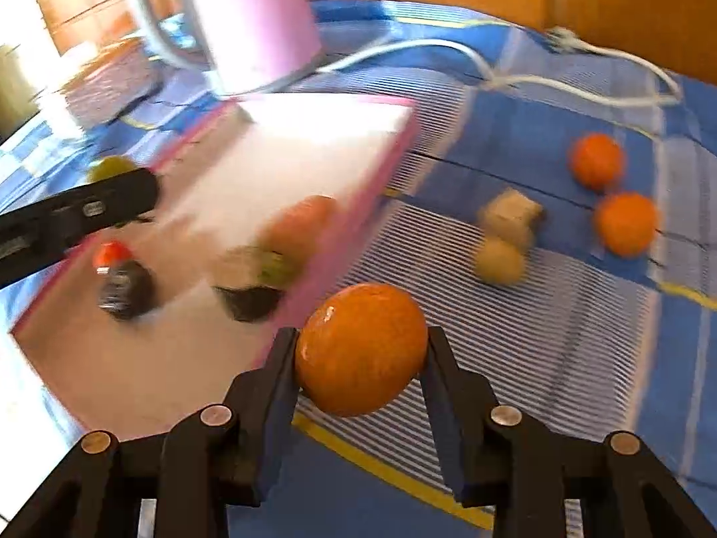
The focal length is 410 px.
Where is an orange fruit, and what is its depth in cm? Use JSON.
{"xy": [362, 344], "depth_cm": 9.7}
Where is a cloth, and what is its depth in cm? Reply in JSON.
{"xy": [658, 347], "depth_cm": 16.4}
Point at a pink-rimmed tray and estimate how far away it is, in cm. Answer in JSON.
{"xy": [266, 152], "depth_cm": 33.6}
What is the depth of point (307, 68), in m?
0.43
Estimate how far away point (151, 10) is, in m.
0.32
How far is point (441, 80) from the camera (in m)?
0.34
